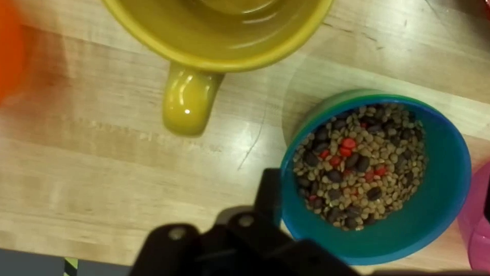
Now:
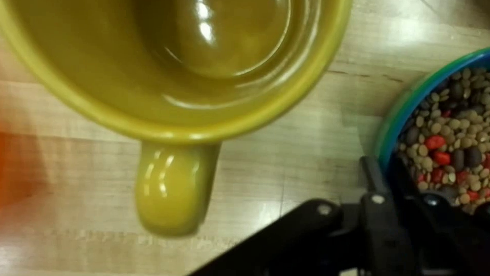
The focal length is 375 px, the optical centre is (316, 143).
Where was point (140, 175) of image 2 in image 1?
[168, 87]
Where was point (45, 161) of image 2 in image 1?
[67, 58]
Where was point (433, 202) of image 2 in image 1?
on the gripper
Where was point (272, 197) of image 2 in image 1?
[255, 119]
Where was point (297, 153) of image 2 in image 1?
[281, 86]
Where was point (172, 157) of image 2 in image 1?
[190, 77]
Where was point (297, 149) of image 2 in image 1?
[281, 83]
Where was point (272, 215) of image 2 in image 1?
[252, 134]
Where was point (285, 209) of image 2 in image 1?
[263, 131]
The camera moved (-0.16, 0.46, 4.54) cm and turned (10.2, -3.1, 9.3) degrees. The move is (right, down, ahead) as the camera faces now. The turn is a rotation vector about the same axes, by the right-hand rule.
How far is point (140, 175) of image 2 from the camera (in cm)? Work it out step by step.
In image 1: (168, 87)
Lens distortion: small
Without the rotation = (168, 87) rotated by (-10.2, 3.1, -9.3) degrees = (190, 177)
Disparity in x = 190 − 140 = 50 px
Pixels from centre = 190 − 316 = -126 px
Depth = (focal length × move right − pixels from centre × move ahead) ÷ disparity = (375 × (-0.16) − (-126) × 4.54) ÷ 50 = (-60 − (-572.04)) ÷ 50 = 512.04 ÷ 50 = 10.2 cm
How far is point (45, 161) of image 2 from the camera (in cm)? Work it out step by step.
In image 1: (67, 58)
Lens distortion: small
Without the rotation = (67, 58) rotated by (-10.2, 3.1, -9.3) degrees = (94, 165)
Disparity in x = 94 − 45 = 49 px
Pixels from centre = 94 − 316 = -222 px
Depth = (focal length × move right − pixels from centre × move ahead) ÷ disparity = (375 × (-0.16) − (-222) × 4.54) ÷ 49 = (-60 − (-1007.88)) ÷ 49 = 947.88 ÷ 49 = 19.3 cm
